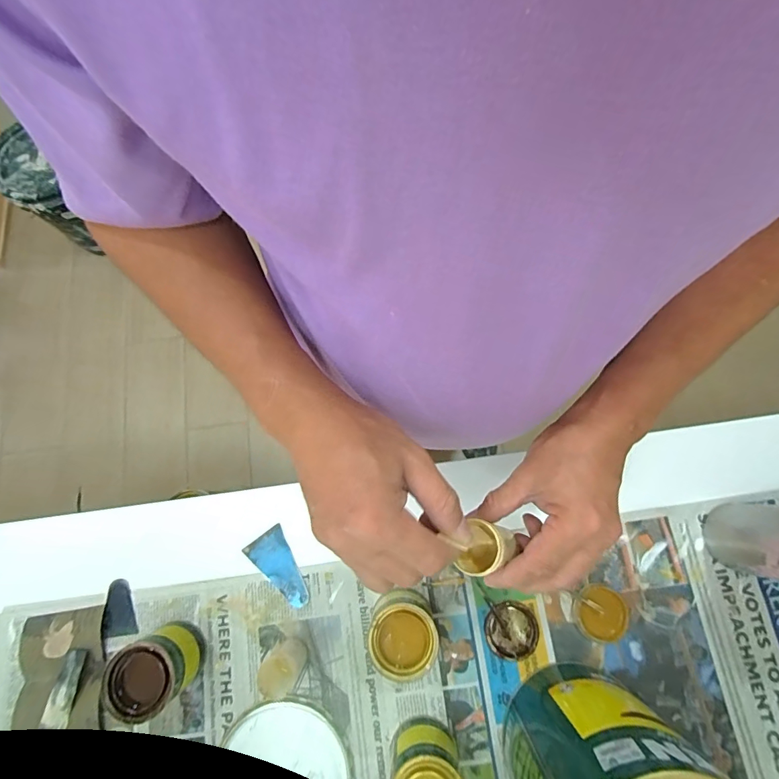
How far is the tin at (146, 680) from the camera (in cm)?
44.9
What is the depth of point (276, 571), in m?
0.512
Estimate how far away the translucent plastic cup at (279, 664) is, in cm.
45.1
